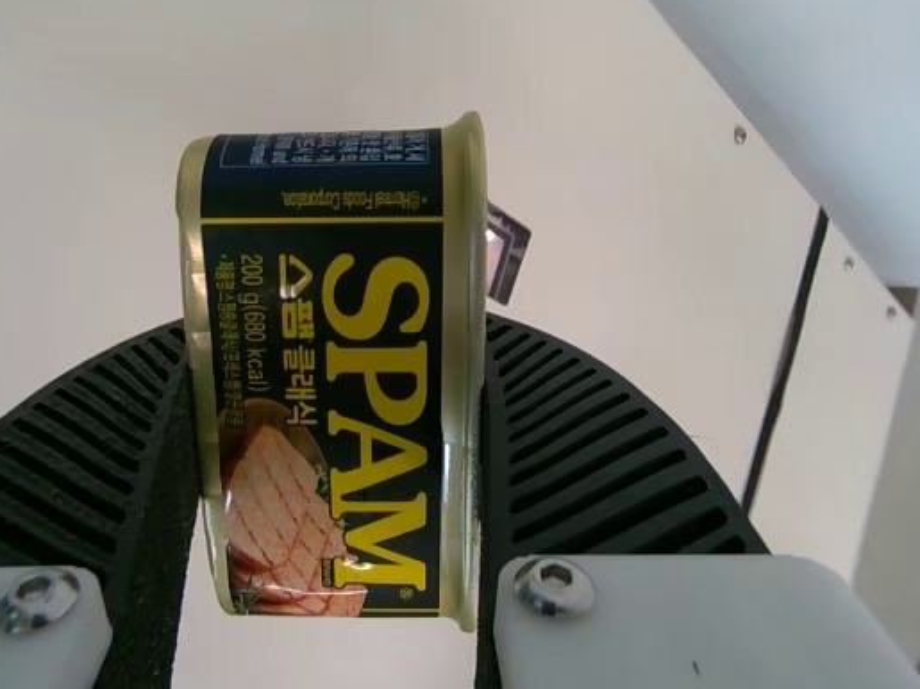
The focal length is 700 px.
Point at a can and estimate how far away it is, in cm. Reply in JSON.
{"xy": [333, 247], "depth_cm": 10.8}
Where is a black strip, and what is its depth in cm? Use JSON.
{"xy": [822, 216], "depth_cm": 68.0}
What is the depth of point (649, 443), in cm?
9.6
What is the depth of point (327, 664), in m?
0.374
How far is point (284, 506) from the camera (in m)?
0.117
